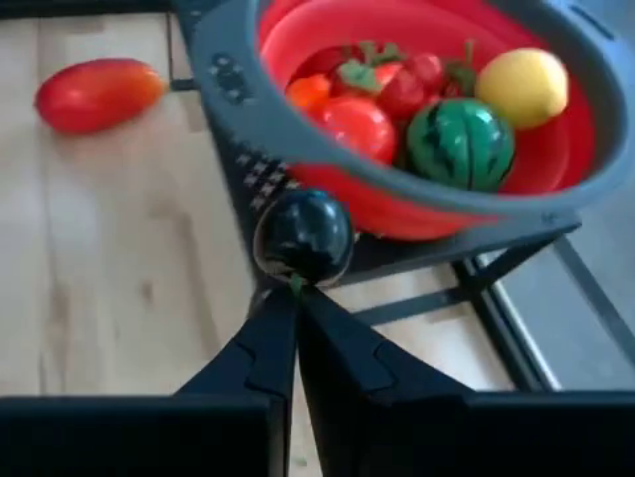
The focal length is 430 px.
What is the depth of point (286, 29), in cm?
24.5
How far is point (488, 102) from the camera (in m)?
0.235
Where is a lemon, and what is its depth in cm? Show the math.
Position in the image: (521, 81)
Opposite edges: (497, 57), (555, 116)
Size in the image = √((555 - 497)² + (116 - 57)²) = 83 px
Physical size ≈ 4.4 cm
Depth = focal length × physical size / size in the image = 430 × 4.4 / 83 = 22.8 cm
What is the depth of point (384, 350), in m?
0.070
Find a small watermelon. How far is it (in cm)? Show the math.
Position in the image: (459, 134)
Opposite edges: (408, 135), (513, 150)
Size in the image = √((513 - 408)² + (150 - 135)²) = 106 px
Physical size ≈ 5.1 cm
Depth = focal length × physical size / size in the image = 430 × 5.1 / 106 = 20.7 cm
